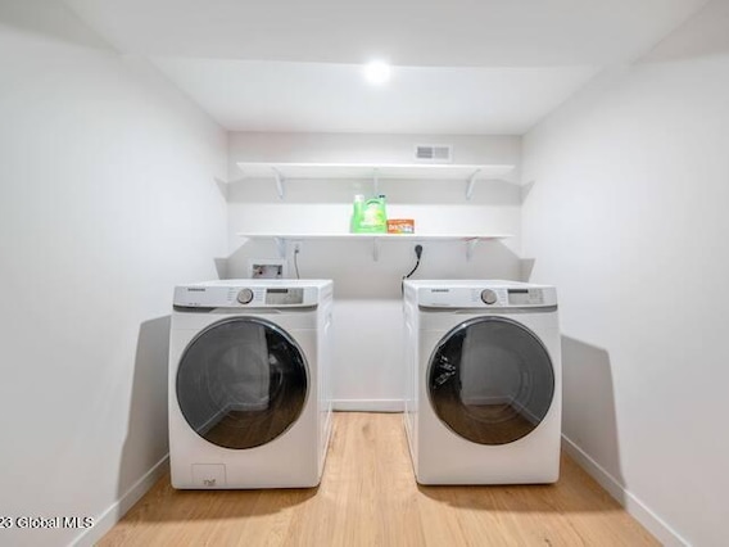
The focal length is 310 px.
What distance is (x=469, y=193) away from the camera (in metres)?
2.20

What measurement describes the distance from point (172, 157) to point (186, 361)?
3.41 ft

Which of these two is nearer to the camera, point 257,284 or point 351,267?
point 257,284

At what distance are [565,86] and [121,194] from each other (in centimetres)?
217

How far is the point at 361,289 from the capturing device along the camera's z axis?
2257 mm

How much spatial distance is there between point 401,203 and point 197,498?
199cm

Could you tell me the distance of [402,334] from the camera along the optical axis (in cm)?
220

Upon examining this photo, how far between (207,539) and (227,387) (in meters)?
0.54

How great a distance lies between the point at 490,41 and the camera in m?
1.14

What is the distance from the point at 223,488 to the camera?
1.43 metres

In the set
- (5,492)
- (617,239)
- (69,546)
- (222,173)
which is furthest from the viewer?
(222,173)

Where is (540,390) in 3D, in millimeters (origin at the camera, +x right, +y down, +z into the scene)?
(784, 521, 1369)

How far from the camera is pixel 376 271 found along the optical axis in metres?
2.25

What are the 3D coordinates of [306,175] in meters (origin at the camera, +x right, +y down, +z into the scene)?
(-0.40, -0.68, 2.19)

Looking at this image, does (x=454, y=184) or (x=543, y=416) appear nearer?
(x=543, y=416)

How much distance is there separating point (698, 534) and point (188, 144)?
274cm

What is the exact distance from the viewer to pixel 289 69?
4.99 ft

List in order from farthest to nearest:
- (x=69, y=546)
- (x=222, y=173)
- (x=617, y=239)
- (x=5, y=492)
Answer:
(x=222, y=173)
(x=617, y=239)
(x=69, y=546)
(x=5, y=492)

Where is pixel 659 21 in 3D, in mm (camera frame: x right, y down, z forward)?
(1000, -855, 1037)

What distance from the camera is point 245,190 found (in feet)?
7.42

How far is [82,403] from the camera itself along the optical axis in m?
1.15

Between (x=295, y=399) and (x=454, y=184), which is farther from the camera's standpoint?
(x=454, y=184)

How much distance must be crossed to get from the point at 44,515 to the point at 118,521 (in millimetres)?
357
